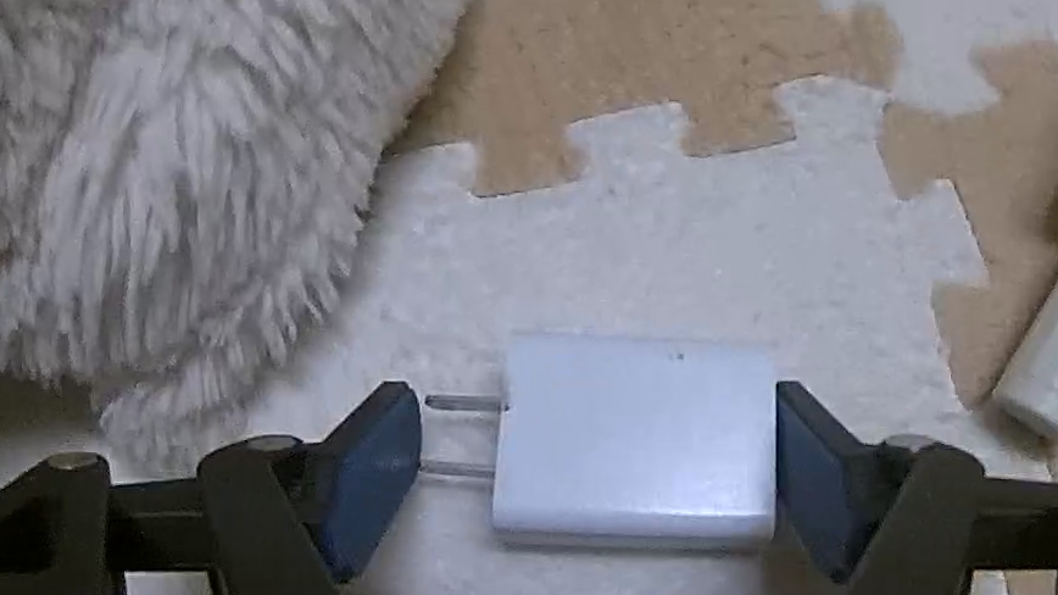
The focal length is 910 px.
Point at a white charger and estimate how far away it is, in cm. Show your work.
Pixel: (638, 443)
Edge pixels: (597, 545), (603, 337)
Apparent size = sqrt((603 - 597)^2 + (545 - 337)^2) = 208 px
Real size: about 3.5 cm
Depth = focal length * real size / apparent size = 910 * 3.5 / 208 = 15.3 cm
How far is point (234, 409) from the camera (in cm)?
16.4
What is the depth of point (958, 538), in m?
0.080
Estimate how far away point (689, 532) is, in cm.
13.5
